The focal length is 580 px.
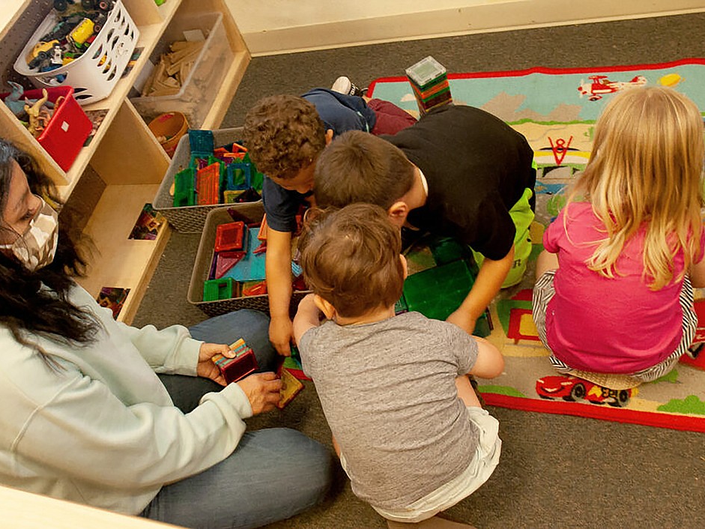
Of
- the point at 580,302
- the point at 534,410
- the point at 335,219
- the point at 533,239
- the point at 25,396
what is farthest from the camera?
the point at 533,239

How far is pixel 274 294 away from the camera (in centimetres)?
160

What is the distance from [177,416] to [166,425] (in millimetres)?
32

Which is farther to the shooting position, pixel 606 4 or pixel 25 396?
pixel 606 4

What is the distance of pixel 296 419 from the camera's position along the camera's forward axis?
161 centimetres

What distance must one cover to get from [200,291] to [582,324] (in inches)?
45.7

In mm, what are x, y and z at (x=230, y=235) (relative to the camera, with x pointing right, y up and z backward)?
(-409, 97, -1913)

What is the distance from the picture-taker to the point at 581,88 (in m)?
2.12

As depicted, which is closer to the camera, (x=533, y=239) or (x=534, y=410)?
(x=534, y=410)

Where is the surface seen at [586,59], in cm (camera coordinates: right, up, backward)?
(88, 77, -220)

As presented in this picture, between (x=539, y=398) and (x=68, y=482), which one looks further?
(x=539, y=398)

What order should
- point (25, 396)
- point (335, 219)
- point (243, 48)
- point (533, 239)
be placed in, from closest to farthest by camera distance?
point (25, 396) < point (335, 219) < point (533, 239) < point (243, 48)

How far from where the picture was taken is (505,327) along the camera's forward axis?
1644 millimetres

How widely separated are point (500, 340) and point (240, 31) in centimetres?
190

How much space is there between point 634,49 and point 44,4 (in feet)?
7.08

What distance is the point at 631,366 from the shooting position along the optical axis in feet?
4.41

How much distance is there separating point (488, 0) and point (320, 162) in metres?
1.57

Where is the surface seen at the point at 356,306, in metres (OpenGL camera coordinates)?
(0.01, -0.08, -1.04)

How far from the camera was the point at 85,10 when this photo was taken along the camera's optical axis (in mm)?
1968

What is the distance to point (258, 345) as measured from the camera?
1.58 m

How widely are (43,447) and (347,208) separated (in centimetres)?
65

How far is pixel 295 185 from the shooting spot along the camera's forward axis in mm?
1363

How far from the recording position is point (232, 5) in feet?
8.59
